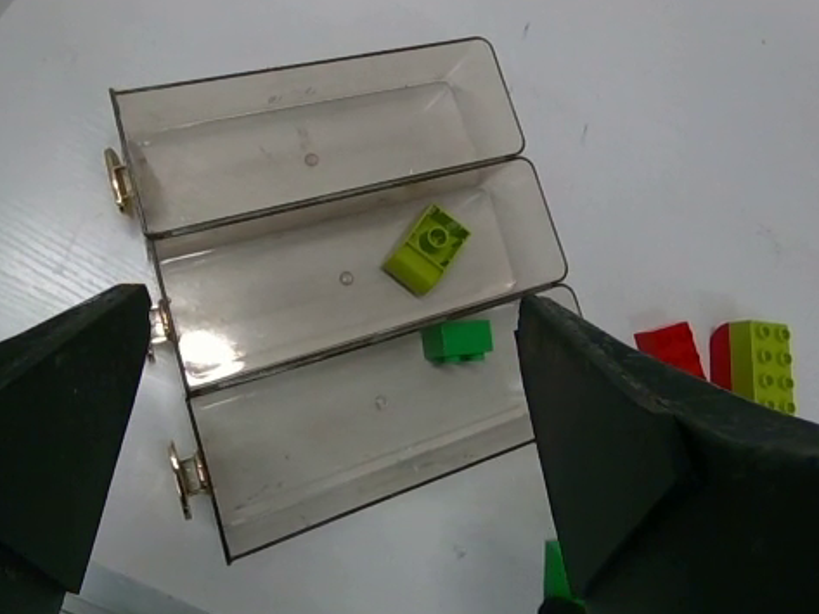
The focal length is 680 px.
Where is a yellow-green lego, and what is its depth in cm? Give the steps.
Pixel: (762, 379)
Opposite edges: (731, 369), (790, 367)
Size in the image = sqrt((790 - 731)**2 + (369 - 367)**2) = 59 px
Physical size ~ 3.7 cm
Depth = focal length * physical size / size in the image = 680 * 3.7 / 59 = 42.6 cm
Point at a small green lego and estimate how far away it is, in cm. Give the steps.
Pixel: (435, 239)
Opposite edges: (401, 284), (452, 219)
Size in the image = sqrt((452 - 401)**2 + (284 - 219)**2) = 83 px
Physical size ~ 5.3 cm
Depth = focal length * physical size / size in the image = 680 * 5.3 / 83 = 43.4 cm
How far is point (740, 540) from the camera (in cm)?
6.3
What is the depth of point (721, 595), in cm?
6.9
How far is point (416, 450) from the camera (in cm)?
41.0
